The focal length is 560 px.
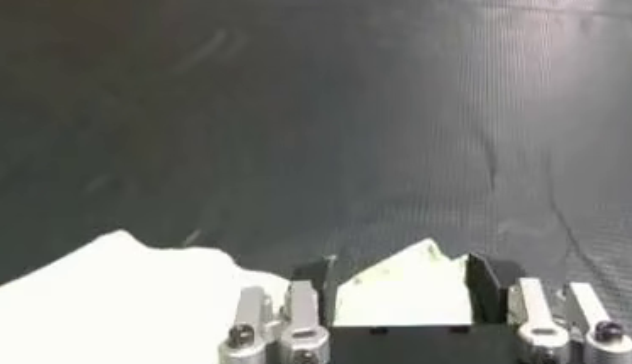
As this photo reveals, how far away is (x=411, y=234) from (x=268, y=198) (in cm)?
6.9

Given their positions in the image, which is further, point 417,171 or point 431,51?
point 431,51

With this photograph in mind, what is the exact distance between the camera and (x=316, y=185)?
27.3cm

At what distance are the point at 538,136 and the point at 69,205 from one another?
0.779ft

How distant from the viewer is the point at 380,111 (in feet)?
1.025

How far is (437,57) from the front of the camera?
35.1 centimetres

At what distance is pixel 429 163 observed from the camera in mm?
280

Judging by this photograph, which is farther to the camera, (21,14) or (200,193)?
(21,14)

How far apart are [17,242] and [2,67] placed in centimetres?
15.6

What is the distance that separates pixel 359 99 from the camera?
321 millimetres

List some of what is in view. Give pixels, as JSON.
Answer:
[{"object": "T-shirt", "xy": [55, 346]}]

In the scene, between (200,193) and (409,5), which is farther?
(409,5)

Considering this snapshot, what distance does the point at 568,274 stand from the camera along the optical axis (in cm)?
22.7

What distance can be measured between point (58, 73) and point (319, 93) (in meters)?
0.161

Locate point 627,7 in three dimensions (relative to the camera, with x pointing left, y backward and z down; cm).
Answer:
(-23.6, -38.9, -13.2)

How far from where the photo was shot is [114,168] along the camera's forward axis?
290mm

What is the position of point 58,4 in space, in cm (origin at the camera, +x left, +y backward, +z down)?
(18.6, -41.9, -13.0)

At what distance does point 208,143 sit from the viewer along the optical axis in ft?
0.986
